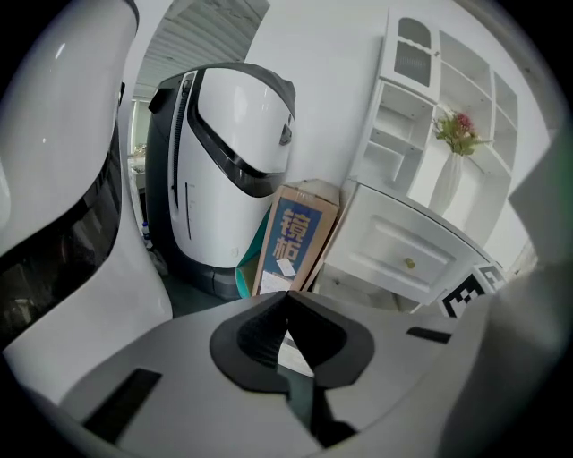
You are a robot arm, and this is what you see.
[request] In three-dimensional space, how far apart are the surface at 286,267 and the surface at 390,142? Tell me briefly.
[reply] Best guess: 0.773 m.
[request] In three-dimensional space, how far apart are the surface at 180,143 and the surface at 186,121? Tell me briefly.
[reply] Best guess: 0.081 m.
[request] In three-dimensional space, how far apart are the surface at 267,232 and the surface at 209,233? Tell me briefly.
[reply] Best guess: 0.270 m.
[request] please estimate depth for the surface at 267,232
Tell me briefly.
[reply] 0.368 m, roughly.
[request] Give me the range from the camera to the surface at 186,121. Answer in a sentence.
[reply] It's about 0.322 m away.
[request] Estimate the camera's range to the surface at 286,267. Tell me briefly.
[reply] Around 0.395 m.
[request] Along the viewing direction, how far away is the surface at 180,143? Tell me briefly.
[reply] About 0.354 m.
[request] Determine whether the surface at 390,142 is positioned at a distance of less than 0.2 m from the camera.
[reply] No
